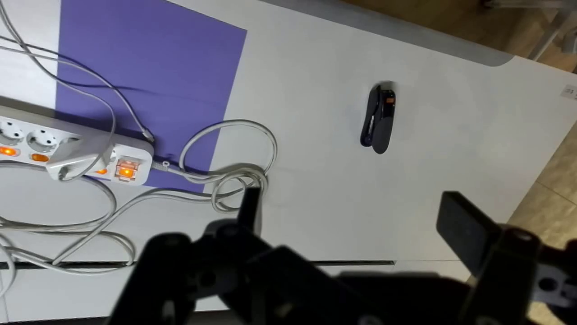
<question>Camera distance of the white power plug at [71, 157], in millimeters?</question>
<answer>459</answer>
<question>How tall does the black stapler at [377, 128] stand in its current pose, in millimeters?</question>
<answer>55</answer>
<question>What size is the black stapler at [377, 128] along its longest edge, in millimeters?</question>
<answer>134</answer>
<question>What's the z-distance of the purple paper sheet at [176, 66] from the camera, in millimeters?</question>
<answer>534</answer>
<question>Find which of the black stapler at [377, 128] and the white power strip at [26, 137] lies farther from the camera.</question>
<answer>black stapler</answer>
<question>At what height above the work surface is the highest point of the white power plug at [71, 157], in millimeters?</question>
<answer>120</answer>
